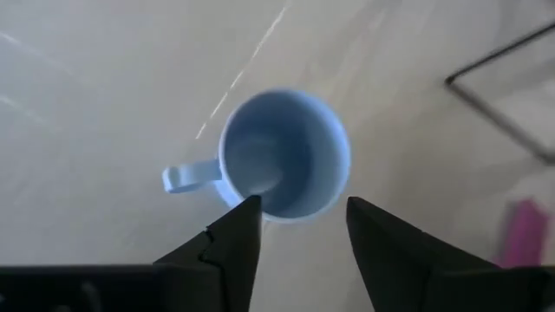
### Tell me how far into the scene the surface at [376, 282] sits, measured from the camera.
8.1 cm

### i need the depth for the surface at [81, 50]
27.1 cm

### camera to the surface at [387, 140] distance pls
32.8 cm

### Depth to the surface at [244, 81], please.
31.0 cm

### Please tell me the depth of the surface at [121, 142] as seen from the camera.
26.2 cm

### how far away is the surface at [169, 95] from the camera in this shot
28.6 cm

